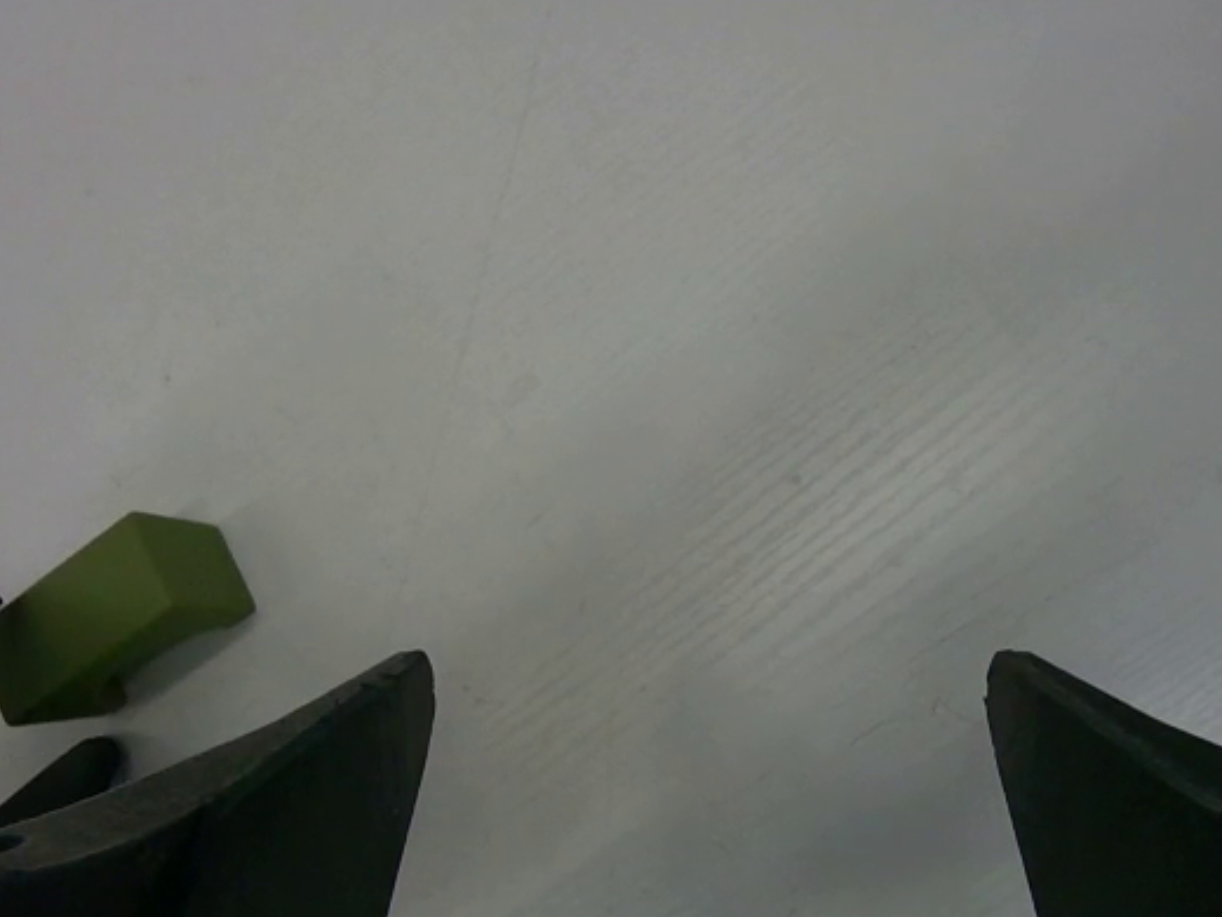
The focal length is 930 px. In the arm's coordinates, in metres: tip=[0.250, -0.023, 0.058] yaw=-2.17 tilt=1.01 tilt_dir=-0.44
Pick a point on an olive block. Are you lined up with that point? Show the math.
Olive block: pixel (153, 581)
Where the gripper would land if lowered vertically: (794, 651)
Error right in the image ≈ -0.156 m
Error up in the image ≈ 0.017 m
Image right, in the arm's axes = (cos(yaw), sin(yaw)) = (cos(-2.17), sin(-2.17)) = (-0.564, -0.826)
Image up, in the arm's axes = (-sin(yaw), cos(yaw)) = (0.826, -0.564)
Move = error right × image right + error up × image up = -0.156 × (-0.564, -0.826) + 0.017 × (0.826, -0.564) = (0.102, 0.119) m
Target = tip + move = (0.250, -0.023) + (0.102, 0.119) = (0.352, 0.096) m
Distance to move = √(0.102² + 0.119²) = 0.157 m
Lined up (within 0.02 m)? 0.157 ≥ 0.02, so no
